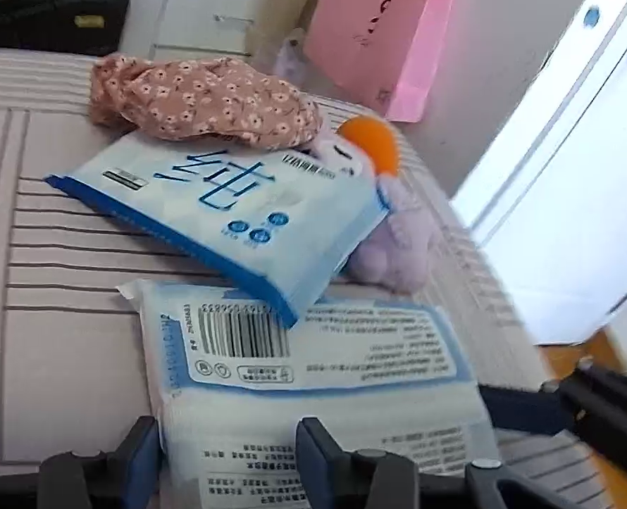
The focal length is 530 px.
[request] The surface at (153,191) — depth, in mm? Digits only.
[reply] 204
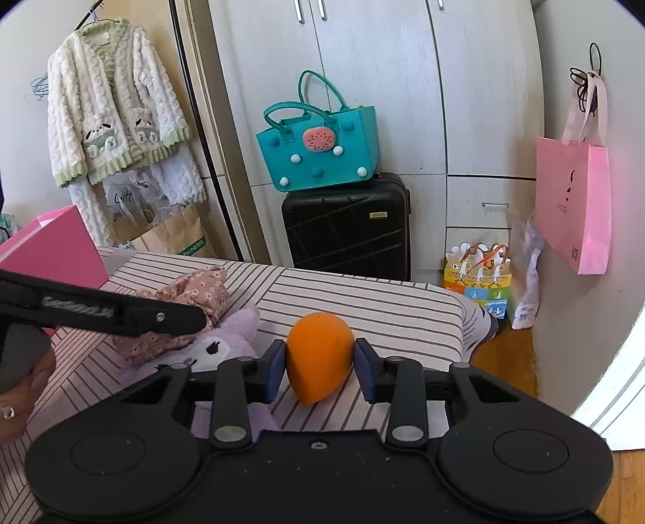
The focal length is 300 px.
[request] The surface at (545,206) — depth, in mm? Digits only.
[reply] 588
